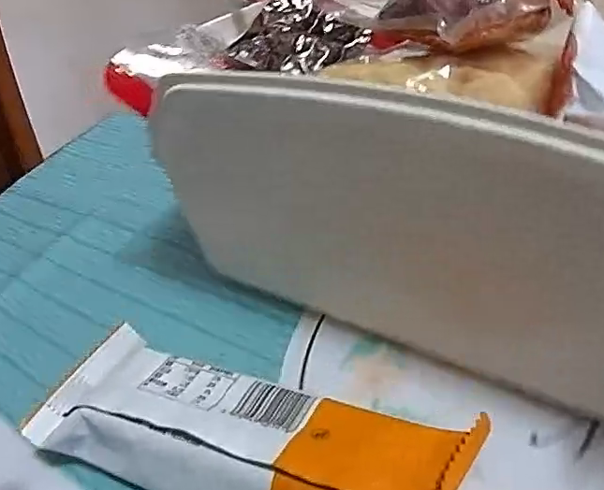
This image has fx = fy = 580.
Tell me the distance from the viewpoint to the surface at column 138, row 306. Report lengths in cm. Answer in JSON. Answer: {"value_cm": 22.9}
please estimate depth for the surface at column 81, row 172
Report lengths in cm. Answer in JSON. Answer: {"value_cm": 34.4}
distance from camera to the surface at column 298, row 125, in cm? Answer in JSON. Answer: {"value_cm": 14.5}
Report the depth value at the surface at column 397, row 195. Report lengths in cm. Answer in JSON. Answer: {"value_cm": 14.0}
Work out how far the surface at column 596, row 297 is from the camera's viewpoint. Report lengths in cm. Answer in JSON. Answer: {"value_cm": 12.0}
